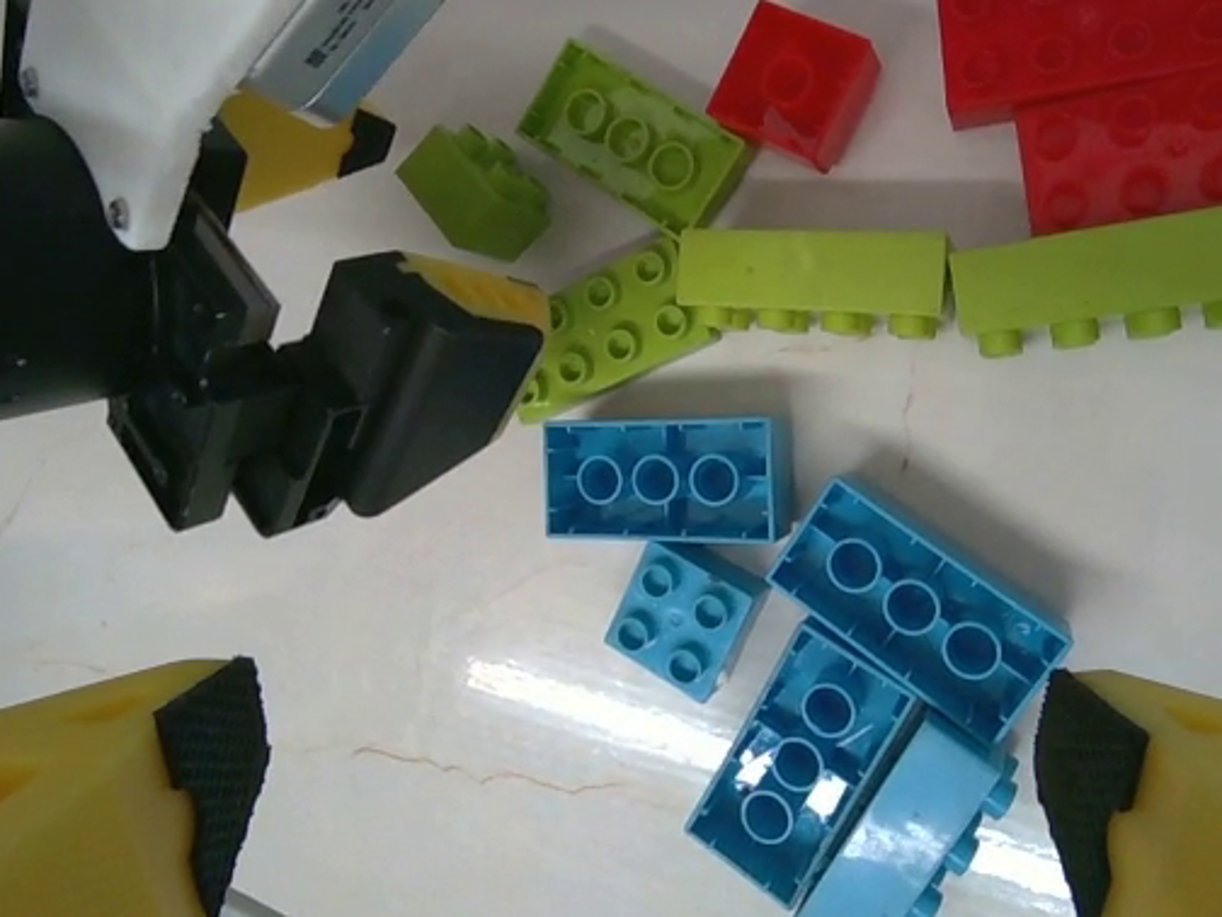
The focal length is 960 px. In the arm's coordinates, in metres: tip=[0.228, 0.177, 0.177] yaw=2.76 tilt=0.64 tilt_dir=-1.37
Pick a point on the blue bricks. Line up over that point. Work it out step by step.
Blue bricks: pixel (883, 636)
Where the gripper would land: (878, 539)
Offset right in the image ≈ 0.001 m
Offset up in the image ≈ -0.024 m
Image right, in the arm's axes = (cos(yaw), sin(yaw)) = (cos(2.76), sin(2.76)) = (-0.928, 0.372)
Image up, in the arm's axes = (-sin(yaw), cos(yaw)) = (-0.372, -0.928)
Move = offset right · image right + offset up · image up = 0.001 · (-0.928, 0.372) + (-0.024) · (-0.372, -0.928) = (0.008, 0.023) m
Target = tip + move = (0.228, 0.177) + (0.008, 0.023) = (0.236, 0.200) m
Distance to move = √(0.008² + 0.023²) = 0.024 m
Lined up to begin with (within 0.02 m)? 0.024 ≥ 0.02, so no
